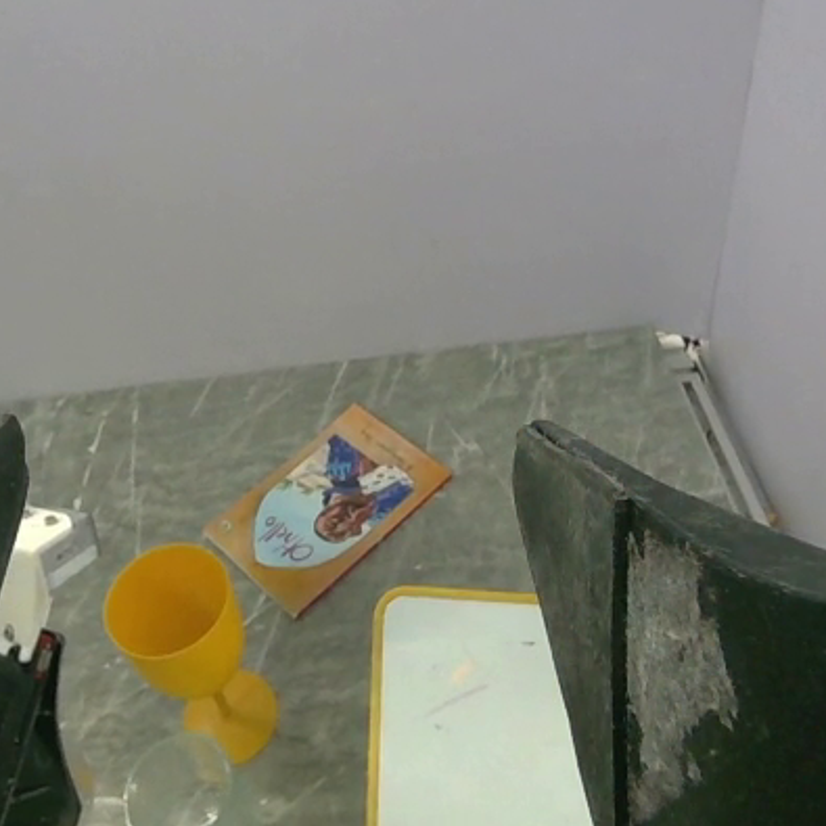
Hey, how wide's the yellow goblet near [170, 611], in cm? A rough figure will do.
roughly 7 centimetres

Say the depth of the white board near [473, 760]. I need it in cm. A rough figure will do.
roughly 49 centimetres

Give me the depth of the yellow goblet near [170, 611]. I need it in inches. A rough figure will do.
roughly 22 inches

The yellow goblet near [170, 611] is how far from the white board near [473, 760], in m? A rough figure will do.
roughly 0.22 metres

